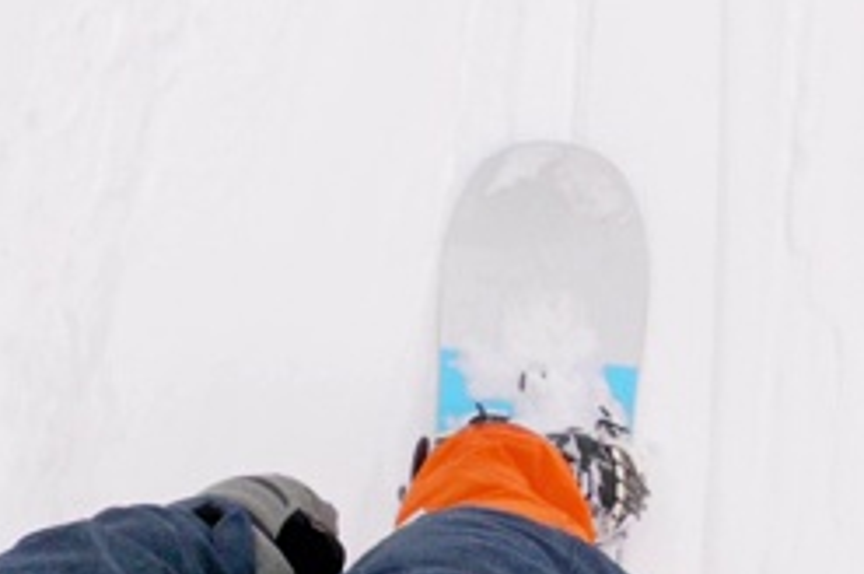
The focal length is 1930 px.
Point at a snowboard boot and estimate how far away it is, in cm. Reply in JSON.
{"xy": [585, 467], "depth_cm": 232.3}
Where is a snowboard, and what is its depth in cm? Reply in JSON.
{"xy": [543, 295], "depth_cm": 254.8}
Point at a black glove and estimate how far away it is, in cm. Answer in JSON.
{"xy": [278, 547], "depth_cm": 206.8}
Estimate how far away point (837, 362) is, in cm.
232.3
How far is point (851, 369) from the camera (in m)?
2.314
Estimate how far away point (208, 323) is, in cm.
250.3
